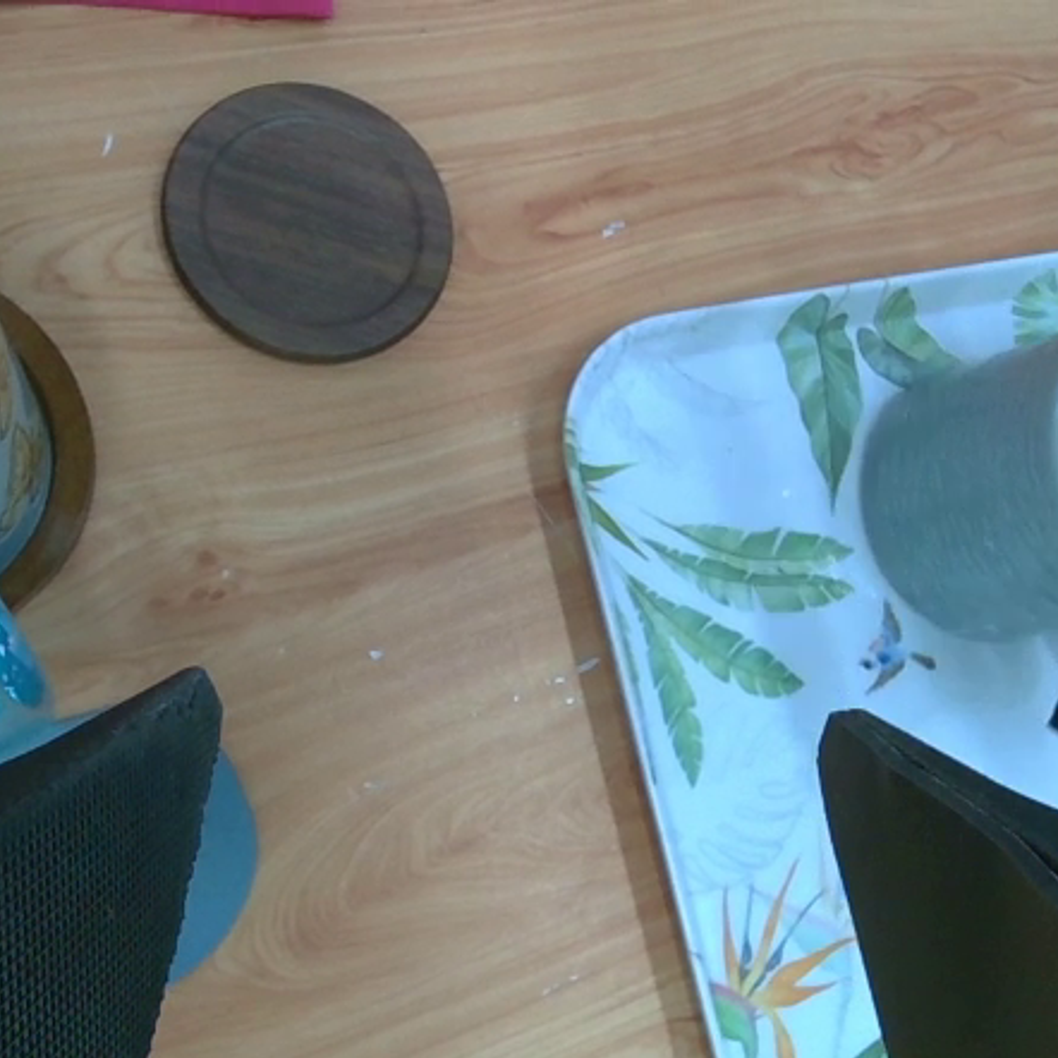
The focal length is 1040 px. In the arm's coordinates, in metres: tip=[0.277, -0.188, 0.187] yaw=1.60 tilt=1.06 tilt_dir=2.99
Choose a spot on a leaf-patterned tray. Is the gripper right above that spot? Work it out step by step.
Leaf-patterned tray: pixel (726, 396)
Where the gripper would land: (347, 727)
Gap right in the image ≈ 0.125 m
Gap up in the image ≈ 0.117 m
Image right, in the arm's axes = (cos(yaw), sin(yaw)) = (cos(1.60), sin(1.60)) = (-0.029, 1.000)
Image up, in the arm's axes = (-sin(yaw), cos(yaw)) = (-1.000, -0.029)
Move = gap right × image right + gap up × image up = 0.125 × (-0.029, 1.000) + 0.117 × (-1.000, -0.029) = (-0.121, 0.122) m
Goal = tip + move = (0.277, -0.188) + (-0.121, 0.122) = (0.156, -0.066) m
Length of the move = √((-0.121)² + 0.122²) = 0.172 m
Lined up (within 0.02 m)? 0.172 ≥ 0.02, so no
